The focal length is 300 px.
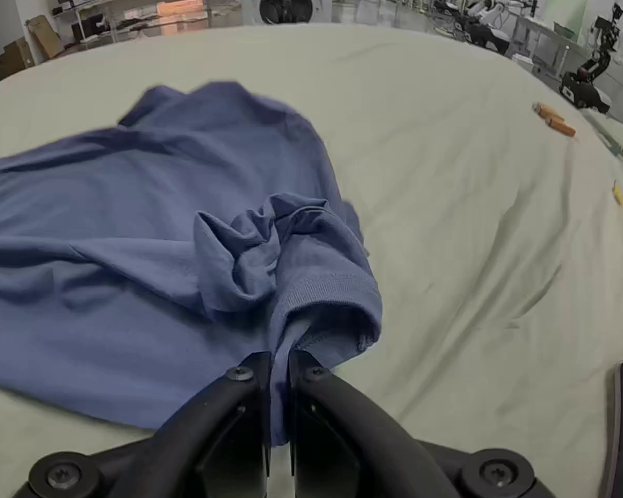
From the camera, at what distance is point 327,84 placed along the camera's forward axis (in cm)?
39.5

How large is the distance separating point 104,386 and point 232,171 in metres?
0.21

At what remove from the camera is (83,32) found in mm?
3248

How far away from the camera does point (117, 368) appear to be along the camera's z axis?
0.12 m

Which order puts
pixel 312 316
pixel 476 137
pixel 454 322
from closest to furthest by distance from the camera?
1. pixel 312 316
2. pixel 454 322
3. pixel 476 137

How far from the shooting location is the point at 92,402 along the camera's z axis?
101mm

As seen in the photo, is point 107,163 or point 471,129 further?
point 471,129

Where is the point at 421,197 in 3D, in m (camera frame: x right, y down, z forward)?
(0.102, -0.046, 0.260)

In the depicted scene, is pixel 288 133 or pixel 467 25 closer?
pixel 288 133

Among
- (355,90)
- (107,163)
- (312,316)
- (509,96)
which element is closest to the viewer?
(312,316)

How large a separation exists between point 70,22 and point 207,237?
672.6 cm

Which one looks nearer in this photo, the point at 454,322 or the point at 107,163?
the point at 454,322

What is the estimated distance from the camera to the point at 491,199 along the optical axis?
26.6 centimetres

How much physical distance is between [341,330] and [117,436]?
0.12m

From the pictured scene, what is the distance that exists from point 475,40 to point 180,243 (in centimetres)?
505.8

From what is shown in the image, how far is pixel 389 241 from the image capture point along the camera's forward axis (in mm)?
229

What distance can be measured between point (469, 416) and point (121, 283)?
0.729 ft

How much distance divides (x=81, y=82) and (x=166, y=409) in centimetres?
70.9

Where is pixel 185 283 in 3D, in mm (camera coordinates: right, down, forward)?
(-62, 18, 137)

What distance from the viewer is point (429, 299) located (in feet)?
0.66

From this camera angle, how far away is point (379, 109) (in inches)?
14.01

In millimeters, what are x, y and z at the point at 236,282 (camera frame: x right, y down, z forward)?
(-33, 15, 128)

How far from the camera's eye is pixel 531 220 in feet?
0.82
